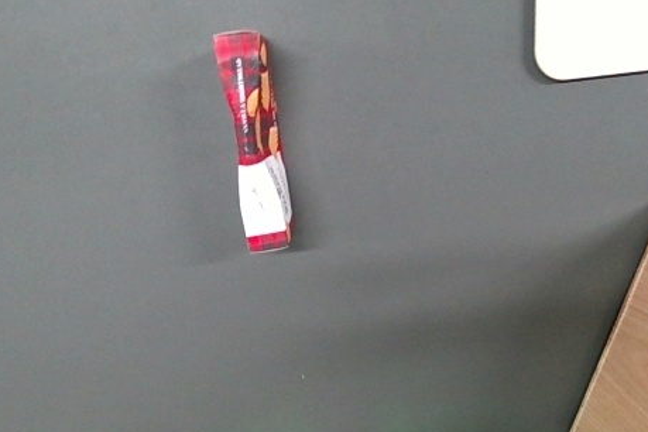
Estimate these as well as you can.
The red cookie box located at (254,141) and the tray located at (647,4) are 44.5 centimetres apart.
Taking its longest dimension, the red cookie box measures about 22.3 centimetres.
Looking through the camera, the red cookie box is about 54.4 centimetres away.
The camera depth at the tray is 58.0 centimetres.
